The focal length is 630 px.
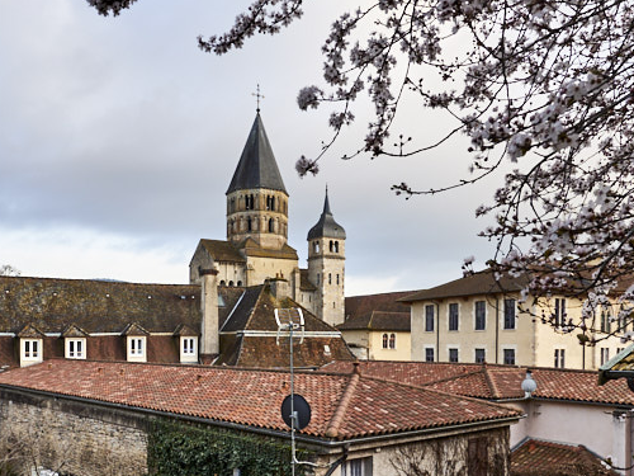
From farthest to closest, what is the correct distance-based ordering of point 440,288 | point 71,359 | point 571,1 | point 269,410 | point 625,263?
point 440,288
point 71,359
point 269,410
point 625,263
point 571,1

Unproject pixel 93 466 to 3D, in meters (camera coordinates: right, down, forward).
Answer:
(-5.93, 5.88, 16.58)

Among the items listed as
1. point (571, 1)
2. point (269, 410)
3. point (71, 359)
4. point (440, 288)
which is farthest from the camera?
point (440, 288)

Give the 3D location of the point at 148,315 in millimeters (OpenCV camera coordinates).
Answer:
(-8102, 3545, 29698)

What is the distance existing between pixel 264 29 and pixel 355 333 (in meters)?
44.2

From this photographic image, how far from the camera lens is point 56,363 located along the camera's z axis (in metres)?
22.3

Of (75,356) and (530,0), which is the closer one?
(530,0)

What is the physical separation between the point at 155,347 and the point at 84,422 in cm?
1183

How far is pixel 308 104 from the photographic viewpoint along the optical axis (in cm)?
367

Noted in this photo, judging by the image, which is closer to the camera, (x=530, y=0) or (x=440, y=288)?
(x=530, y=0)

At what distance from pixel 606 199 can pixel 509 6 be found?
97cm

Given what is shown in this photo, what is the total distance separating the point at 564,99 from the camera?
239cm

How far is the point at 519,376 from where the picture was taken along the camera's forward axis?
859 inches

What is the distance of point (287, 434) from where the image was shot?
11977 mm

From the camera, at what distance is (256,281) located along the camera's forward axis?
51533 mm

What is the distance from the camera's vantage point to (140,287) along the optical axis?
30.6 meters

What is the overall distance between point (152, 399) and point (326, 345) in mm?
14477

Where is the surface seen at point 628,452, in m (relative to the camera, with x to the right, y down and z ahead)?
(7.47, 5.10, 16.35)

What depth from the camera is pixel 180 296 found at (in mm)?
31350

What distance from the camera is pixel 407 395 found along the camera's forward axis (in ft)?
46.7

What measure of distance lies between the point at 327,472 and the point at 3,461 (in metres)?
10.9

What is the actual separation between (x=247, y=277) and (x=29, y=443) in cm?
3305
